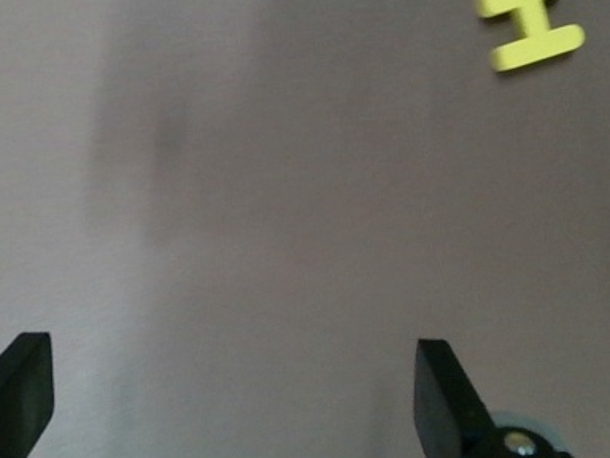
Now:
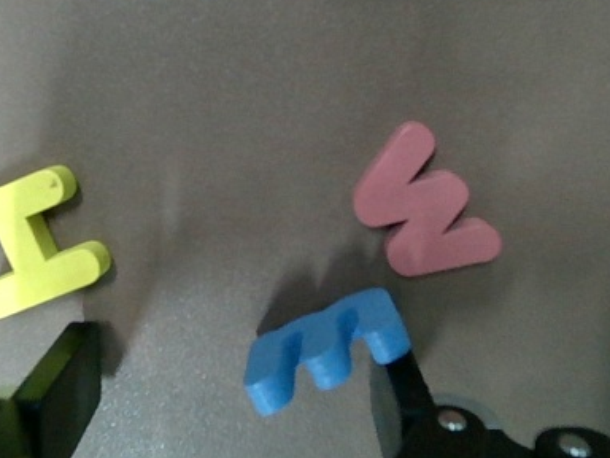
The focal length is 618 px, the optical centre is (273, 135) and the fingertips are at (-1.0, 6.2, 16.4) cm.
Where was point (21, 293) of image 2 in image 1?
[528, 52]
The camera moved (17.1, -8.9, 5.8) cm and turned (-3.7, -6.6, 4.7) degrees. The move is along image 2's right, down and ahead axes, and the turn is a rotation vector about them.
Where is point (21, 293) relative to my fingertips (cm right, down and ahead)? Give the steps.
Match in image 1: (528, 52)
Lens distortion: small
Corrected for the turn = (528, 52) rotated by (3.7, 6.6, -4.7) degrees = (610, -20)
Shift in x = 610 - 21 = 589 px
Pixels from centre = 610 - 273 = 337 px
Depth = (focal length * move right - pixels from centre * move ahead) / shift = (618 * 17.1 - 337 * 5.8) / 589 = (10567.8 - 1954.6) / 589 = 8613.2 / 589 = 14.6 cm
Right of the camera = (x - centre x) * depth / focal length = (21 - 273) * 14.6 / 618 = -6.0 cm
Down from the camera = (y - centre y) * depth / focal length = (293 - 135) * 14.6 / 618 = 3.7 cm
Offset = (right, down, depth) - fingertips = (-6.0, 3.7, 14.6) - (-1.0, 6.2, 16.4) = (-5.0, -2.5, -1.8) cm
Between the fingers? no
